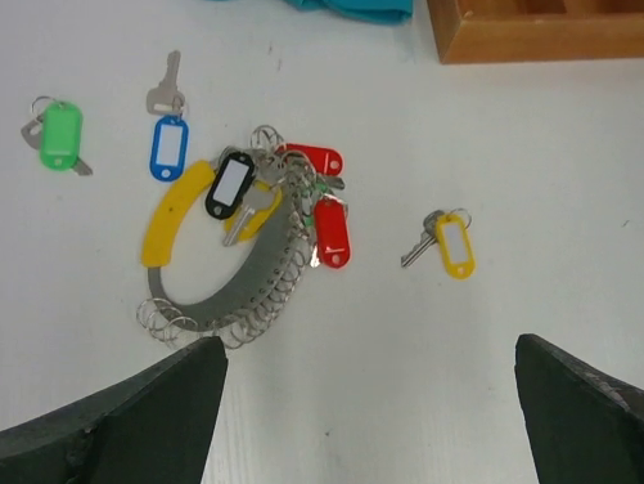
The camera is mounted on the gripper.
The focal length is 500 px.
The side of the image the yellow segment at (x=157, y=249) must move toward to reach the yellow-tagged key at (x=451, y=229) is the right.
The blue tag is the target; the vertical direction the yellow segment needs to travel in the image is up.
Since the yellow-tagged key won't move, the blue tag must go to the right in the image to meet it.
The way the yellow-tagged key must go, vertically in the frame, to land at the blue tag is up.
